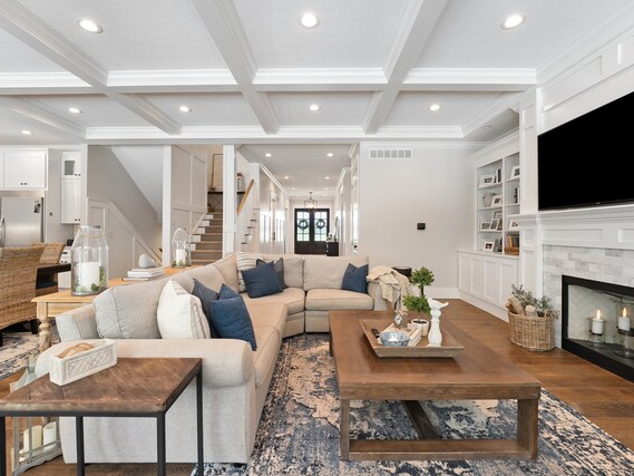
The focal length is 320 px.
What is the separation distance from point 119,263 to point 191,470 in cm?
595

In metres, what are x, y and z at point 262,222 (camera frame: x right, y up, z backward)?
(-1.41, 0.41, -8.38)

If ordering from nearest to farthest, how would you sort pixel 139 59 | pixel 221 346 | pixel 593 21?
pixel 221 346
pixel 593 21
pixel 139 59

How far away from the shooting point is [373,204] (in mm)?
5739

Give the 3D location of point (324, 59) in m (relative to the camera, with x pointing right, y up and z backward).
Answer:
(0.08, 1.78, -3.24)

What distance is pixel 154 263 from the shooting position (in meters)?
2.72

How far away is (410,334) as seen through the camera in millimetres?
2047

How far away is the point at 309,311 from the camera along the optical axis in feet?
11.8

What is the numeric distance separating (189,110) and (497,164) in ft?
15.8

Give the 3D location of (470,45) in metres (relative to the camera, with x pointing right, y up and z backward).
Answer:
(1.41, 1.77, -3.00)

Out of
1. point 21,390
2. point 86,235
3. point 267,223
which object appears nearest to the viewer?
point 21,390

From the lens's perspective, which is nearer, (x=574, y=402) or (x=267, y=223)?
(x=574, y=402)

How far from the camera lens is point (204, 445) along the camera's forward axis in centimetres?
158

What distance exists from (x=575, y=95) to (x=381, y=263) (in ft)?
11.5

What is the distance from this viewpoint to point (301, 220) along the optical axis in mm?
14836

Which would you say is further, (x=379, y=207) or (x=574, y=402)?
(x=379, y=207)

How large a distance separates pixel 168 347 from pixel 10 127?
19.2 ft

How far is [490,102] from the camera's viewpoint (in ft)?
13.8

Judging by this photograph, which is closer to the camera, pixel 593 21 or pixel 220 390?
pixel 220 390

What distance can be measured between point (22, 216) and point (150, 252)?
2390mm

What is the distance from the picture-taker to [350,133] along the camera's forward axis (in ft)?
17.4

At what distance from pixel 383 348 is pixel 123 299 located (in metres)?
1.43

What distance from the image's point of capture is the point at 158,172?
6.62 metres
